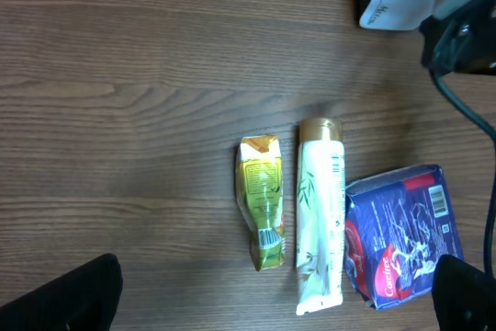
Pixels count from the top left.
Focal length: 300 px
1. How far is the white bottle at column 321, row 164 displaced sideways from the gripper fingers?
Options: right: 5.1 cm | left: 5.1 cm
right: 5.1 cm
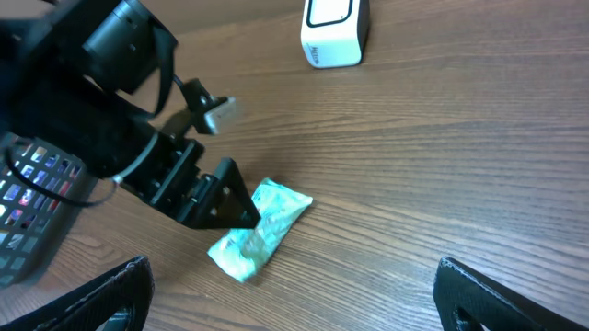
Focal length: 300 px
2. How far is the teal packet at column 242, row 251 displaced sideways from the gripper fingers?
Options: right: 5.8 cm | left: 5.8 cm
left: 5.8 cm
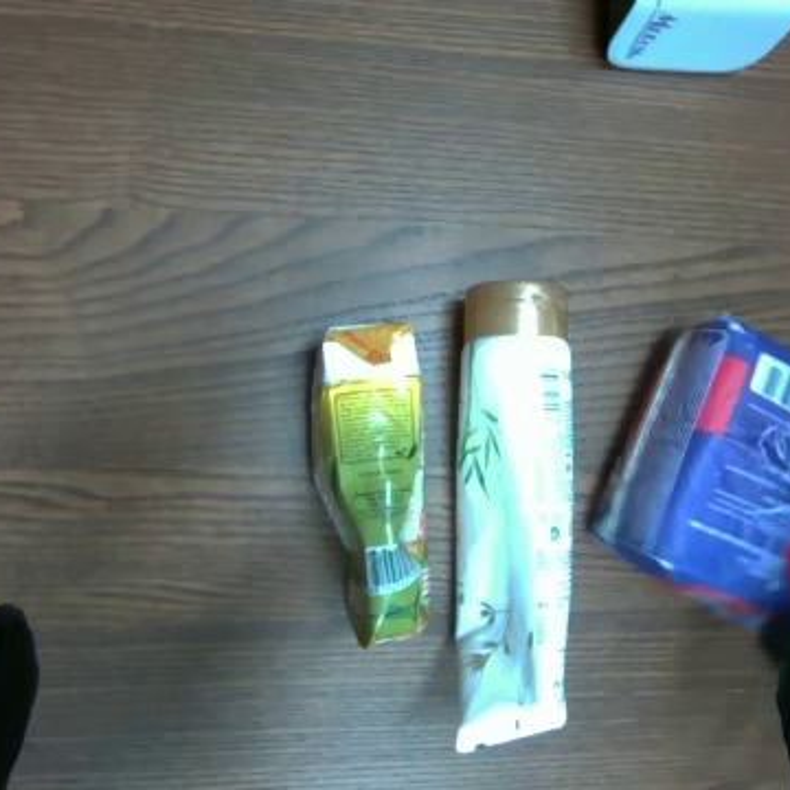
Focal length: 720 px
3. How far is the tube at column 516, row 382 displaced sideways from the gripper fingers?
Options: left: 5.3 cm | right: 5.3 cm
right: 5.3 cm
